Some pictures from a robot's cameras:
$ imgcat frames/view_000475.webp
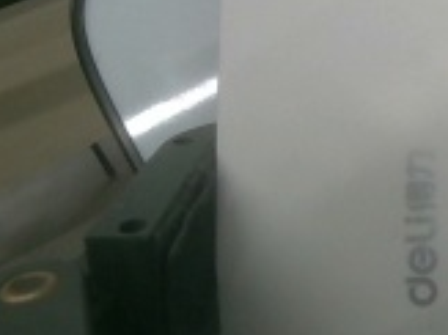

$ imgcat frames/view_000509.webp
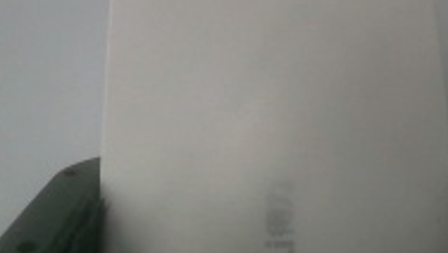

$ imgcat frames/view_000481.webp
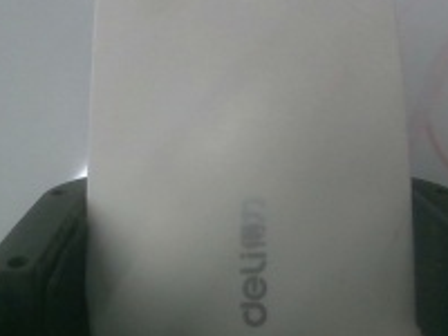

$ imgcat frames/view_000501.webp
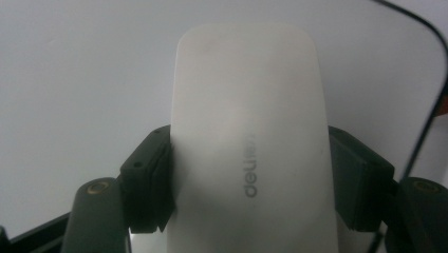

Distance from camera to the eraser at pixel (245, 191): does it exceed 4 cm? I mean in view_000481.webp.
yes
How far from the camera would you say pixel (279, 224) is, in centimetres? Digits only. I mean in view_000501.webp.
8.1
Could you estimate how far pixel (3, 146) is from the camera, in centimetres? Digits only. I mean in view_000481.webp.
11.5
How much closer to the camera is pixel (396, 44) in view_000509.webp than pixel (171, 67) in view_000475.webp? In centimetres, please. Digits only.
6.1
